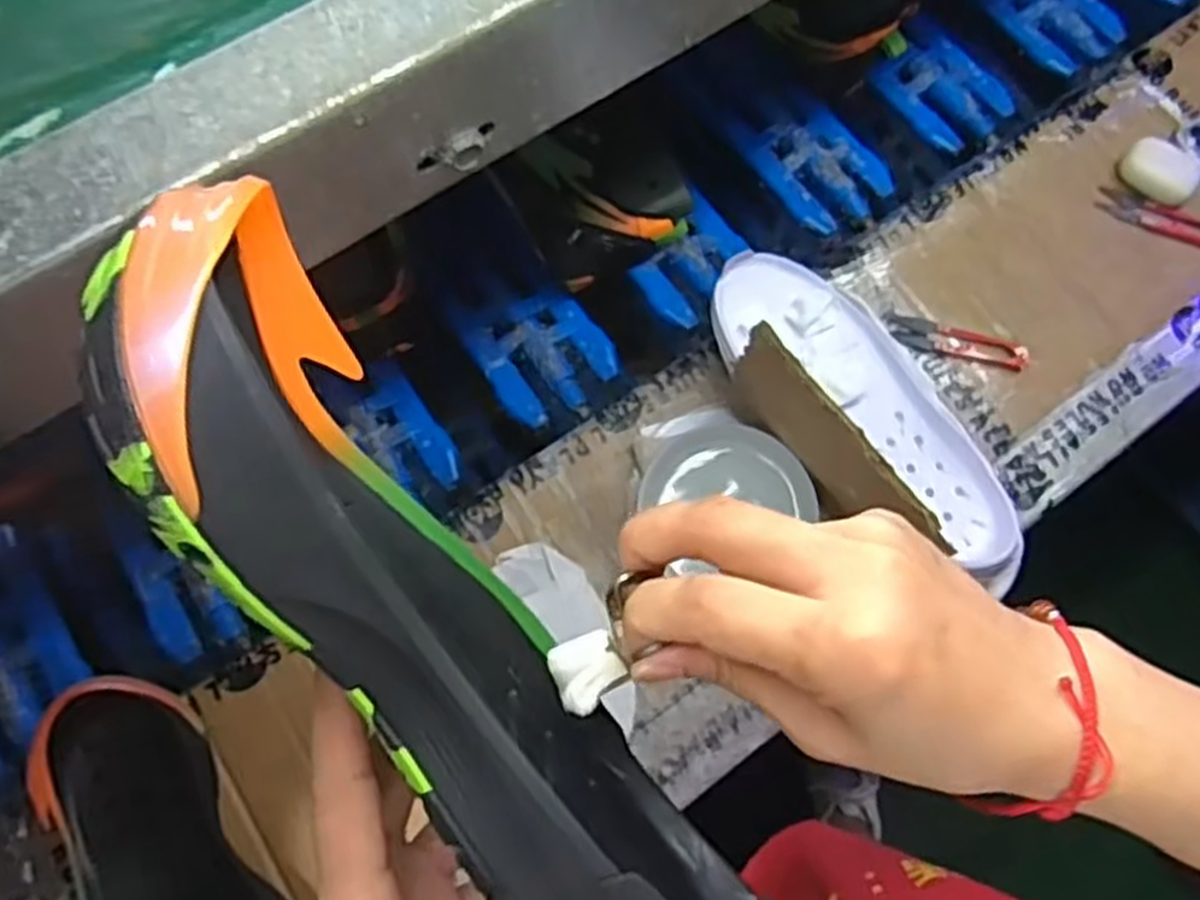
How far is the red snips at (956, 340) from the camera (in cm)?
66.7
